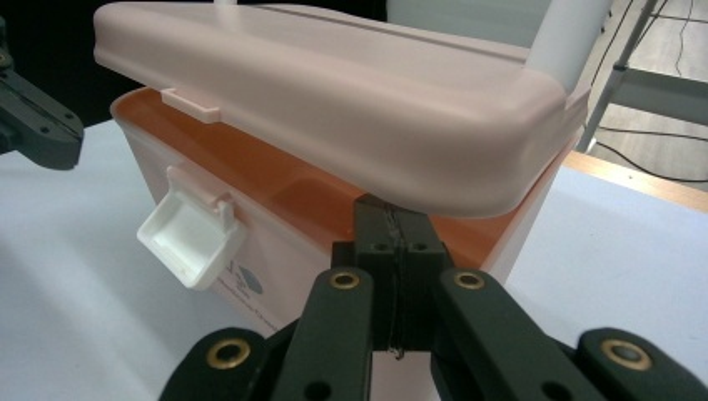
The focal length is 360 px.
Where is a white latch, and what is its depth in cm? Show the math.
Location: (192, 233)
Endpoints: (169, 266), (218, 183)
Apparent size = √((218 - 169)² + (266 - 183)²) = 96 px
True size ≈ 4.1 cm
Depth = focal length · true size / apparent size = 360 · 4.1 / 96 = 15.4 cm
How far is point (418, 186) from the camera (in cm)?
7.6
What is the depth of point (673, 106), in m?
1.301
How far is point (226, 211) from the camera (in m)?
0.130
